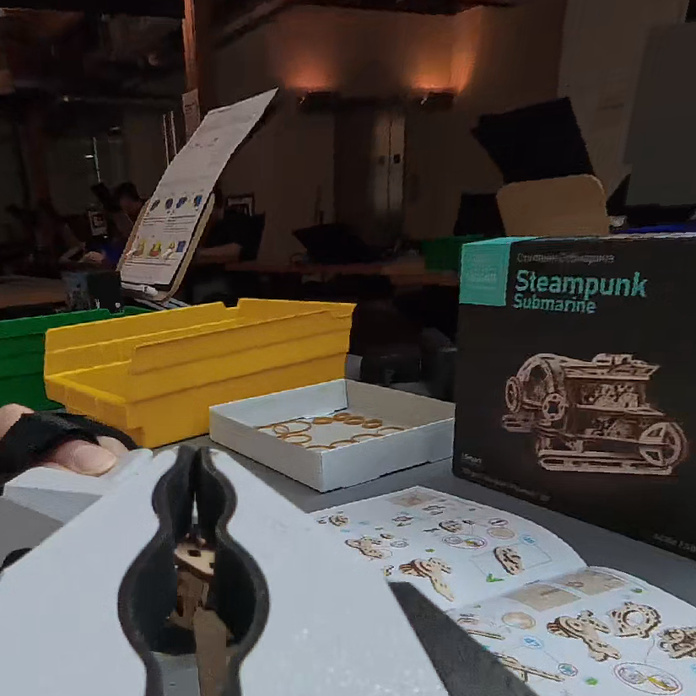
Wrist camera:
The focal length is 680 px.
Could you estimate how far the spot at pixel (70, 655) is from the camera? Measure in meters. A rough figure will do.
approximately 0.07 meters

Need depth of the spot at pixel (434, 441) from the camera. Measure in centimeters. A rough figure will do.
approximately 58 centimeters

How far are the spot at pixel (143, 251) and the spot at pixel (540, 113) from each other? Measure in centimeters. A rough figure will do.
approximately 129 centimeters

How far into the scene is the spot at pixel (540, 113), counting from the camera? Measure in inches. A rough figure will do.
approximately 90 inches

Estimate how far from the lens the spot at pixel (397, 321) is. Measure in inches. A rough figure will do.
approximately 119 inches

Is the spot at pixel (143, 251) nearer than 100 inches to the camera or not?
yes

